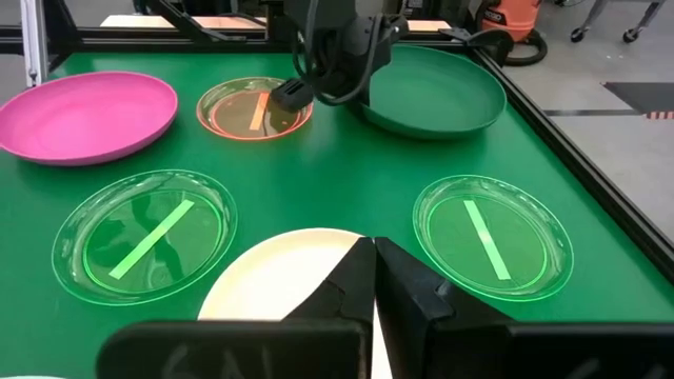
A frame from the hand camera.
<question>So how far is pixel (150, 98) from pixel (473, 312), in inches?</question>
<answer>That's roughly 19.8 inches.</answer>
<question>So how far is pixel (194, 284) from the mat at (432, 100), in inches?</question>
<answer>That's roughly 16.3 inches.</answer>
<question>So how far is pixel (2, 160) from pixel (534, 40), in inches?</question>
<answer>That's roughly 130.0 inches.</answer>
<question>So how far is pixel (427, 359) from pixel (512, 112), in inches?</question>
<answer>That's roughly 21.2 inches.</answer>
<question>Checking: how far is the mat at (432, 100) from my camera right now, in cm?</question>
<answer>It's roughly 52.0 centimeters from the lens.</answer>
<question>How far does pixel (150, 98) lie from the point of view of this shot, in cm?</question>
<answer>That's 45.4 centimeters.</answer>
